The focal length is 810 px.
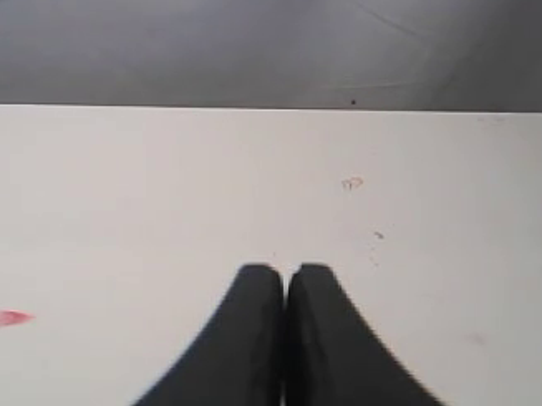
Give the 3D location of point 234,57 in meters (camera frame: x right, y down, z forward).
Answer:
(-0.045, -0.179, 0.991)

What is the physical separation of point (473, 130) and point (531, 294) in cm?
22.4

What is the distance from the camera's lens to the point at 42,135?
0.66 metres

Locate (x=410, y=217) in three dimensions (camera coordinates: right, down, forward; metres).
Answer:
(0.093, 0.010, 0.549)

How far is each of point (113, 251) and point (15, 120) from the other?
22.5 cm

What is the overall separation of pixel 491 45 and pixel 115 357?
708 mm

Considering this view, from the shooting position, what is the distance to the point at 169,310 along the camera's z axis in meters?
0.46

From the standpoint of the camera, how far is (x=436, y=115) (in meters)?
0.70

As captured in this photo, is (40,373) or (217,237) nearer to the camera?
(40,373)

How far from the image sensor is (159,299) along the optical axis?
472mm

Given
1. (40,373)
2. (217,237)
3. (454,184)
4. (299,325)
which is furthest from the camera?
(454,184)

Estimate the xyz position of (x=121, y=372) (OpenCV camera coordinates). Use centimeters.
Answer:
(-7.5, 8.5, 42.1)

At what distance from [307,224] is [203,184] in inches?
3.59

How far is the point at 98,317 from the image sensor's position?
0.46m

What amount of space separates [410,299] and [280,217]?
0.374ft

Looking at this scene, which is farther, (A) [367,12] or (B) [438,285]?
(A) [367,12]

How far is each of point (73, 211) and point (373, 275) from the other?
0.683ft

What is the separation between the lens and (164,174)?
60.0 cm

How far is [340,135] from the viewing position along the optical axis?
66.0cm

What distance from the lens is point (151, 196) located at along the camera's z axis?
0.57 m

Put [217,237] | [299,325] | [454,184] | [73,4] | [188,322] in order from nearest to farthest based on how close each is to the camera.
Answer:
[299,325]
[188,322]
[217,237]
[454,184]
[73,4]

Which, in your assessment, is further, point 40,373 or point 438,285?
point 438,285

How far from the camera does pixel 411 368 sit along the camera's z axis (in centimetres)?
42.3
